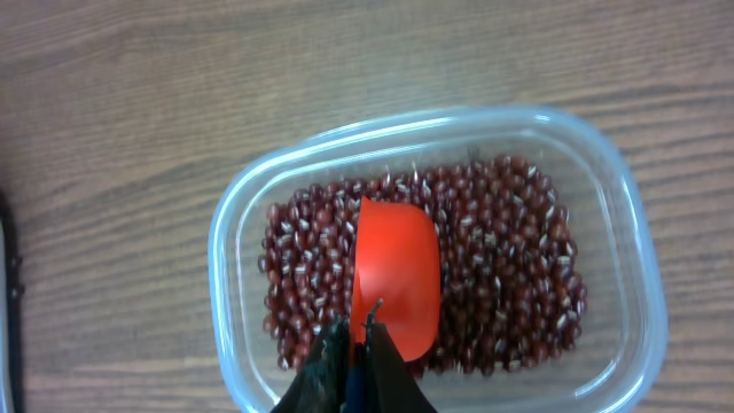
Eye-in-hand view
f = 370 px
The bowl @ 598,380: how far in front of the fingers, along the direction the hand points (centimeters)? 6.0 cm
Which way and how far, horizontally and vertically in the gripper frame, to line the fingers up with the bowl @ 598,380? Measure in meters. Right: 0.116 m and down: 0.085 m
